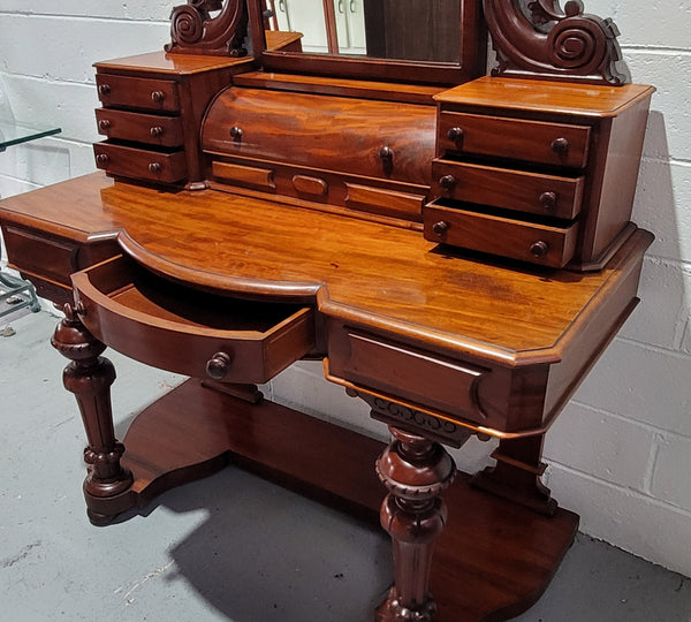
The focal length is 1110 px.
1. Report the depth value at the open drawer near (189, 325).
2.40 m
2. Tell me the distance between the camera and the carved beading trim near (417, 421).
2.25 m
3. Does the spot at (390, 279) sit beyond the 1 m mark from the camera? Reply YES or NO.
YES
